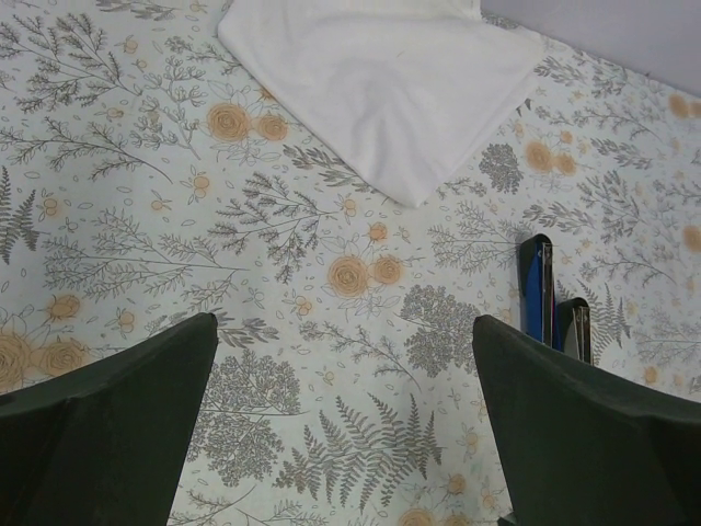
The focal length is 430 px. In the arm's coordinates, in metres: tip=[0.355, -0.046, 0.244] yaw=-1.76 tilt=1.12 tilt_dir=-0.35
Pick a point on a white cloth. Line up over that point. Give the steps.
White cloth: at (405, 84)
Spot straight below the gripper: (259, 347)
Gap right in the image ≈ 0.137 m
Gap up in the image ≈ 0.274 m
Image right, in the arm's axes = (cos(yaw), sin(yaw)) = (cos(-1.76), sin(-1.76)) = (-0.188, -0.982)
Image up, in the arm's axes = (-sin(yaw), cos(yaw)) = (0.982, -0.188)
Move = gap right · image right + gap up · image up = 0.137 · (-0.188, -0.982) + 0.274 · (0.982, -0.188) = (0.243, -0.186) m
Goal = tip + move = (0.355, -0.046) + (0.243, -0.186) = (0.598, -0.232) m
Distance to move = √(0.243² + (-0.186)²) = 0.306 m
Lined up already (within 0.02 m)? 0.306 ≥ 0.02, so no
